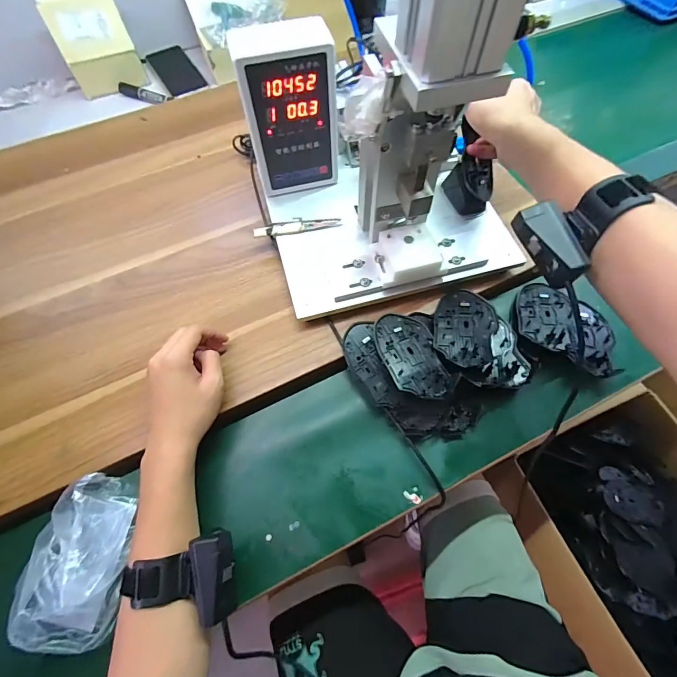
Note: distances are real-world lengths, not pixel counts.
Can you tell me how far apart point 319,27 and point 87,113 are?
0.62 m

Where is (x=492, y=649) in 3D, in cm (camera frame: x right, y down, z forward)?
(18.8, 38.0, 45.0)

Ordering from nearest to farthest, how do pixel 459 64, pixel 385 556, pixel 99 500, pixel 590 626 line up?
pixel 459 64
pixel 99 500
pixel 590 626
pixel 385 556

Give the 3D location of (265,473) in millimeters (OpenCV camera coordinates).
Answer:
(-81, 150, 409)

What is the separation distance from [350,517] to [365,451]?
70 millimetres

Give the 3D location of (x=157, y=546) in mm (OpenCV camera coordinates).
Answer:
(-161, 185, 329)

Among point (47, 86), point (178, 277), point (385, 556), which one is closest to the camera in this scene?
point (178, 277)

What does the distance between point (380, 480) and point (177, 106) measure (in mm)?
760

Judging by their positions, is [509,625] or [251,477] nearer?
[251,477]

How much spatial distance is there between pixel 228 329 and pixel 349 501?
0.818ft

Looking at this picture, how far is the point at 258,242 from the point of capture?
0.52 meters

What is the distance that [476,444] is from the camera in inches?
16.87

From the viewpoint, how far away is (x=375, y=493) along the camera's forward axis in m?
0.41

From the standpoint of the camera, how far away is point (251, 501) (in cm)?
39.8

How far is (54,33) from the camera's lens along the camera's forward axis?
2.154 ft

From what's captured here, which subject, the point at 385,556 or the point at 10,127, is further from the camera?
the point at 385,556

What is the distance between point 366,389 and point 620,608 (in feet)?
2.26

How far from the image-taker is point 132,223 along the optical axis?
0.58m

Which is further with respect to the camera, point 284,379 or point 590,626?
point 590,626

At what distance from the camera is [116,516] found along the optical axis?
364mm

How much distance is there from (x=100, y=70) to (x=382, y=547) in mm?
1256

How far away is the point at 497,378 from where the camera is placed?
42.2 cm

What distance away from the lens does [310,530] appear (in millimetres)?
387
